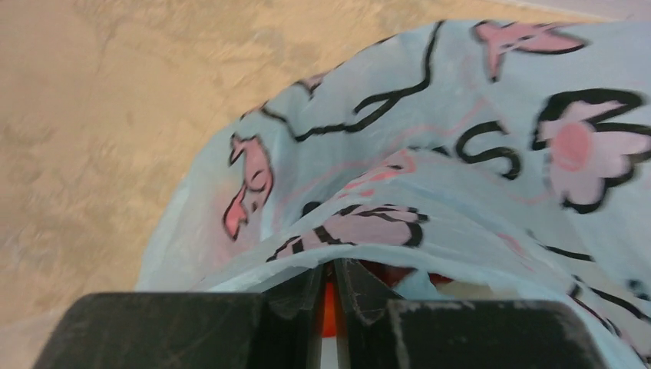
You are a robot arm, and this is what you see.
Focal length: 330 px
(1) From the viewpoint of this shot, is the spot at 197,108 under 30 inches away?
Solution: Yes
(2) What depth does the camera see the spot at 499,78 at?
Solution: 196 millimetres
